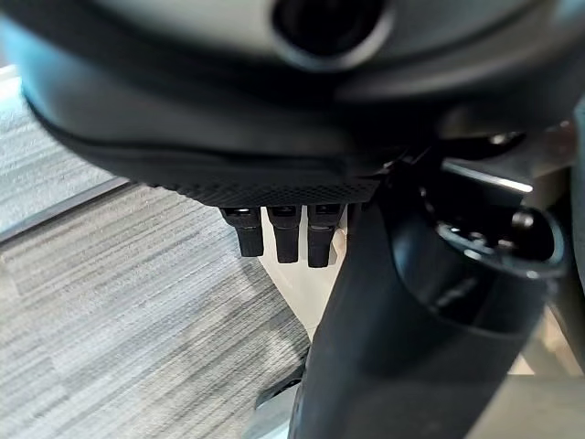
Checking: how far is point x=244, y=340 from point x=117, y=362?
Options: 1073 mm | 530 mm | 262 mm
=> 262 mm
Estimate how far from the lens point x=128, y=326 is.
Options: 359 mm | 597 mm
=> 597 mm
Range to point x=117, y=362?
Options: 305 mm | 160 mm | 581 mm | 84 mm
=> 581 mm
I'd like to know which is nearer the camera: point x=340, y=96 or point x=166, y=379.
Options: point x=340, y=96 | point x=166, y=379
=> point x=340, y=96
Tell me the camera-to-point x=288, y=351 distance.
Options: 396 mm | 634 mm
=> 634 mm
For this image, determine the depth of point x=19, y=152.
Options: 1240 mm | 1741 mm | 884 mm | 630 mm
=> 630 mm
